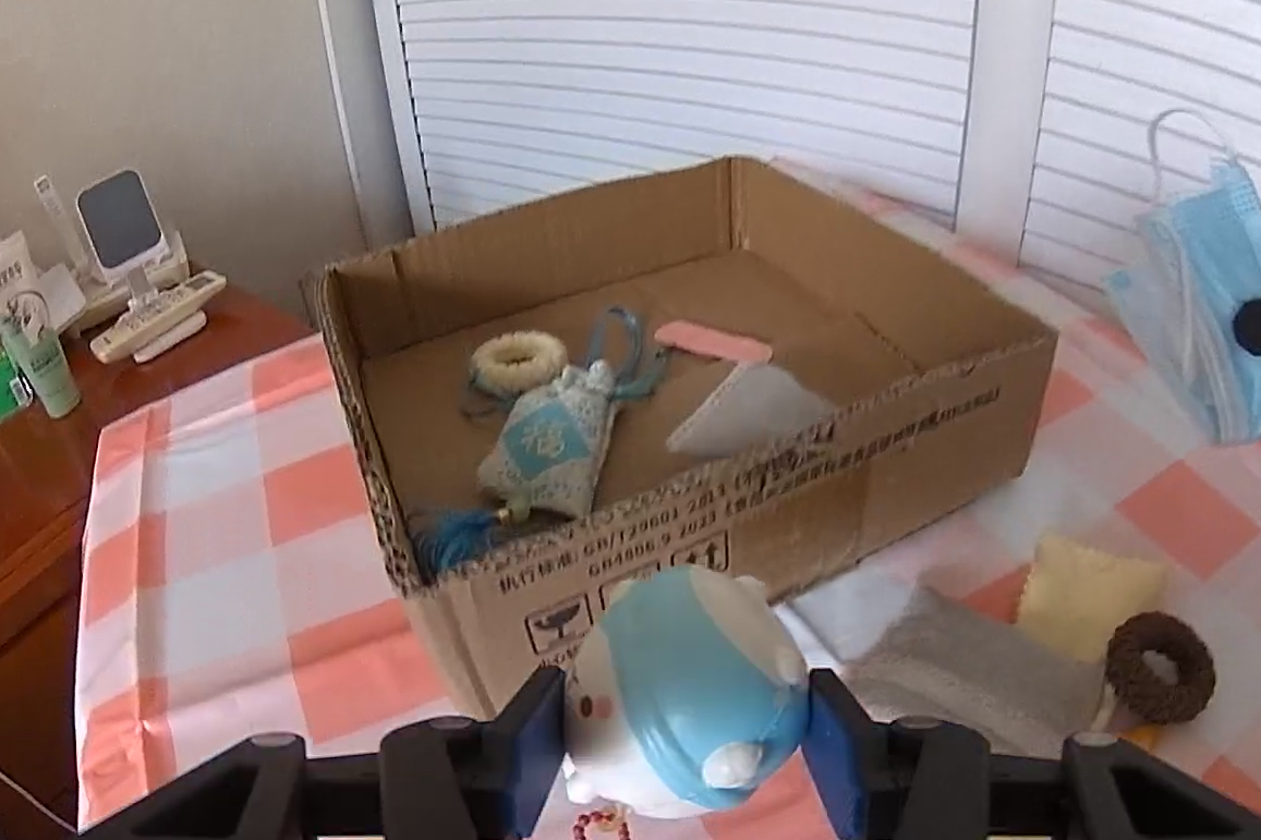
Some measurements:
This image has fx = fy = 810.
**would the blue-white plush toy at <687, 703> be more than 3 inches across
A: No
B: Yes**
A

**So which is further, the cardboard box at <881, 294> or the blue-white plush toy at <687, 703>?
A: the blue-white plush toy
B: the cardboard box**
B

